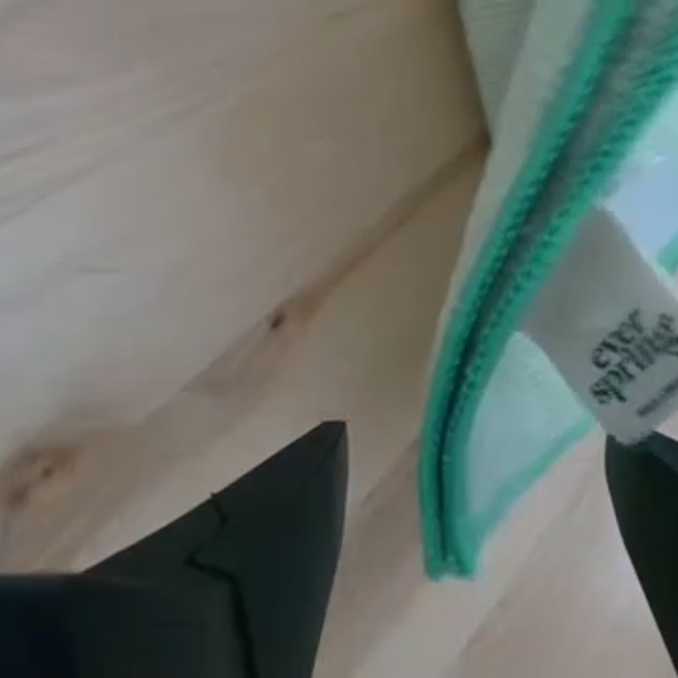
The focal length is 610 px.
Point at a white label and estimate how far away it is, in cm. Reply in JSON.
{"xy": [643, 353], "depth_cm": 8.3}
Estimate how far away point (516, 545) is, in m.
0.165
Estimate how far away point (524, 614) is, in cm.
16.3
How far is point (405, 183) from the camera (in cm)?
16.3
